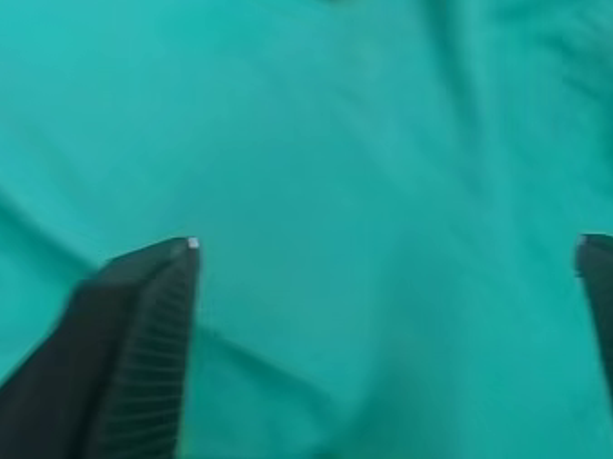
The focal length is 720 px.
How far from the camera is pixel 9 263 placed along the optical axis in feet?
0.640

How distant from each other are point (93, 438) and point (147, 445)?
1.4cm

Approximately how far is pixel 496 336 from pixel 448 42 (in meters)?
0.108

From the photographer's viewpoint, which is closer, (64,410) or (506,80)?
(64,410)

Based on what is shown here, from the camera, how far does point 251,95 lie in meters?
0.234

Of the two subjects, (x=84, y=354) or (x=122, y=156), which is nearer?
(x=84, y=354)

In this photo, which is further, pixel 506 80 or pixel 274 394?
pixel 506 80

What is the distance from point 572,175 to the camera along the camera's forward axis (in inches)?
8.70

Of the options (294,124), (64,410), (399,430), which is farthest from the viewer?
(294,124)

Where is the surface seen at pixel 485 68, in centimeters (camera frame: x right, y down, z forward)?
(6.2, -5.6, 24.2)

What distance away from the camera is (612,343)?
92 millimetres

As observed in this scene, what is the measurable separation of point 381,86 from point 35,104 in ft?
0.358

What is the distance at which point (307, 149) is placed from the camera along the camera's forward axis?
22.5 centimetres

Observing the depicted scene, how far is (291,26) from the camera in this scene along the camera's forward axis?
0.248 m

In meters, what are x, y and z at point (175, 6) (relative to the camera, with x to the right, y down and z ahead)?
(-0.046, -0.078, 0.247)

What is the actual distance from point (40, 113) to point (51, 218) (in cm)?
3.8

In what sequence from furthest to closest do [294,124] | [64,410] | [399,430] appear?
[294,124], [399,430], [64,410]

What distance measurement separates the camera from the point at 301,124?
0.229 m

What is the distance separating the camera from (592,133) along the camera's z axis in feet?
0.746

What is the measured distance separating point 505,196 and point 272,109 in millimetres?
79

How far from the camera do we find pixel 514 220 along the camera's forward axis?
8.39 inches

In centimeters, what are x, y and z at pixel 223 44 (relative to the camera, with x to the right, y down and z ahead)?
(-2.8, -6.3, 24.2)

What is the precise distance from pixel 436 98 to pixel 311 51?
46mm
